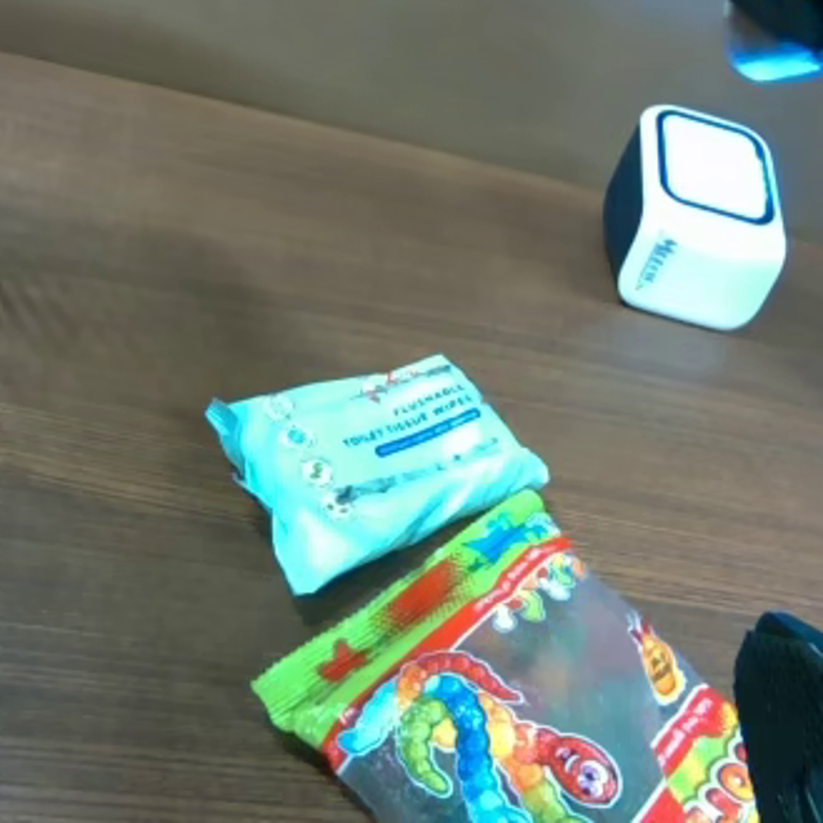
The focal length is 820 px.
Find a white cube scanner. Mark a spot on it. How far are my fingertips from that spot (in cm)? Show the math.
Where the fingertips would meet: at (317, 661), depth ≈ 9.5 cm
White cube scanner: at (699, 221), depth ≈ 46.5 cm
Ahead = object depth − fingertip depth = 46.5 − 9.5 = 37.0 cm
Right of the fingertips ≈ 21.6 cm
Down from the fingertips ≈ -12.2 cm
Straight-line distance = √(ahead² + right² + down²) = √(37.0² + 21.6² + (-12.2)²) = 44.5 cm
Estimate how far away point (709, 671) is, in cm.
30.1
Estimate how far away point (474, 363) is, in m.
0.415
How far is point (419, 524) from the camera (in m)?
0.298
